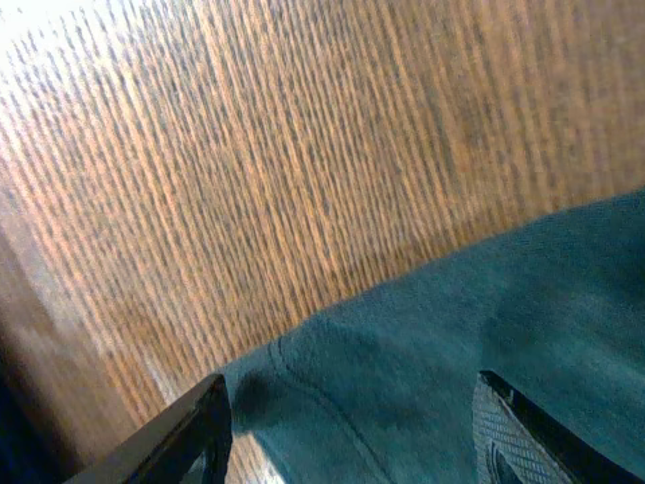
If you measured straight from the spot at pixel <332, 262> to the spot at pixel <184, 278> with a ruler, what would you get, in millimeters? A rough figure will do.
37mm
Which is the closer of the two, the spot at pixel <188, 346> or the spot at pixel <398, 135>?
the spot at pixel <398, 135>
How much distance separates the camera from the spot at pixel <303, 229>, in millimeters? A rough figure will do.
99mm
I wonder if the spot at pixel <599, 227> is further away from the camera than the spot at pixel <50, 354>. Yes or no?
no
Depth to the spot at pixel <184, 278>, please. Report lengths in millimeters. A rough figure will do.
108mm
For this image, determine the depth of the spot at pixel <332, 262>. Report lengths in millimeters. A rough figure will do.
100mm
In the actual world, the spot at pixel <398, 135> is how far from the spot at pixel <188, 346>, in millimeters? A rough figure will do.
74mm
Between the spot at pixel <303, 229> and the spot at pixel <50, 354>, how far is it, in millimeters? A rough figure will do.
80mm
